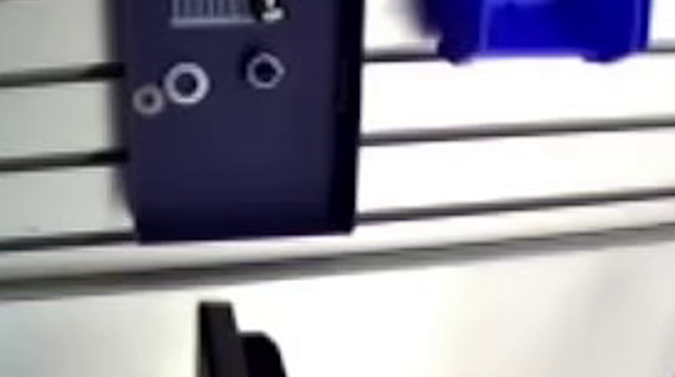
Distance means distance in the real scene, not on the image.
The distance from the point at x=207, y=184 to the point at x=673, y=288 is 34 cm.
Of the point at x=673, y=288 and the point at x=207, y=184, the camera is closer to the point at x=207, y=184.
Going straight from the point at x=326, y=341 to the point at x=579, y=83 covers 22 cm.
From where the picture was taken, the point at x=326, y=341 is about 58 cm away.
